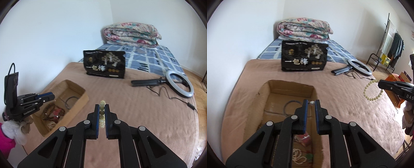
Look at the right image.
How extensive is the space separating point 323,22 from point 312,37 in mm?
266

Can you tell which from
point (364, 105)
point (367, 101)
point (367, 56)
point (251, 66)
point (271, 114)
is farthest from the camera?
point (367, 56)

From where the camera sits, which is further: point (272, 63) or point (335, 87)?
point (272, 63)

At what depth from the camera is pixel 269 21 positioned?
561mm

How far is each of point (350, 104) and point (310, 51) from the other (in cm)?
30.5

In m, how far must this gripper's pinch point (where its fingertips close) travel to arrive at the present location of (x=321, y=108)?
0.036

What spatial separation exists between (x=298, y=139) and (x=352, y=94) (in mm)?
311

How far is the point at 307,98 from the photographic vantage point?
28.6 cm

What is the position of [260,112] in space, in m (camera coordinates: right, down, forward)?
(-0.152, 0.094, 0.194)

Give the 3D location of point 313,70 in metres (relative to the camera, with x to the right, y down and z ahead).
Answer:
(0.012, -0.060, 0.431)

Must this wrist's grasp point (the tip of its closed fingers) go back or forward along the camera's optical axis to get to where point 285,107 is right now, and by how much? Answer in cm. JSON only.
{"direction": "forward", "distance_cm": 11.2}

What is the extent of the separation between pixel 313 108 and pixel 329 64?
13.95 inches

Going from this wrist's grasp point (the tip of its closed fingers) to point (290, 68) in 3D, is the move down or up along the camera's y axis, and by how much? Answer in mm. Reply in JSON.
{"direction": "up", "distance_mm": 97}

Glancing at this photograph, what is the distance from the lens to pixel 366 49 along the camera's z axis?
1.658 metres

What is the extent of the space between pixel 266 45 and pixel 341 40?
57.99 inches

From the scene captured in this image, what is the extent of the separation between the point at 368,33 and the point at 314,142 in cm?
231.1

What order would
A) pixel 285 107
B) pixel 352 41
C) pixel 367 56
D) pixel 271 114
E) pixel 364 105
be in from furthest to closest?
pixel 367 56, pixel 352 41, pixel 364 105, pixel 285 107, pixel 271 114

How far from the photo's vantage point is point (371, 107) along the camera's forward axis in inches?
11.74

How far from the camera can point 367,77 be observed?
1.670ft

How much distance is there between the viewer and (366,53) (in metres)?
1.739

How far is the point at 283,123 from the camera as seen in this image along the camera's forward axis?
2.64 inches

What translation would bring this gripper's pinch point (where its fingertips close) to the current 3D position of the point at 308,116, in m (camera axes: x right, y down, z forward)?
(-0.006, 0.077, 0.106)

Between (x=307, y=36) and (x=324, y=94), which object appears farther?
(x=307, y=36)

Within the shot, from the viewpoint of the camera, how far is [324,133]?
0.066 m

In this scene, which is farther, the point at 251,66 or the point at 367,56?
the point at 367,56

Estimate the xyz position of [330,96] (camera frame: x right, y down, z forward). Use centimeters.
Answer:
(8.2, 6.1, 31.9)

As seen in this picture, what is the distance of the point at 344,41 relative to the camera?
1500 millimetres
